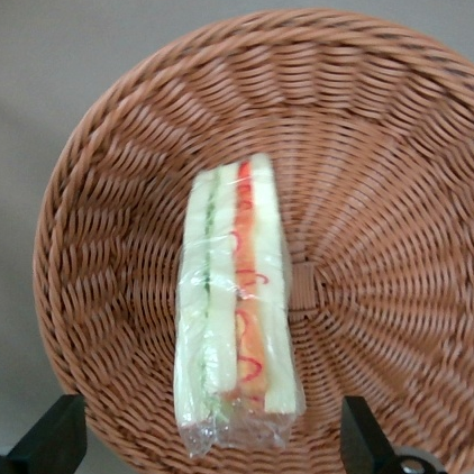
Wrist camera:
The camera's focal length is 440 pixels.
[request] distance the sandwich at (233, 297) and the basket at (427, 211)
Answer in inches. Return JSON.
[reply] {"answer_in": 5.6}
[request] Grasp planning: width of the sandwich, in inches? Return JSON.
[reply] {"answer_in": 2.0}
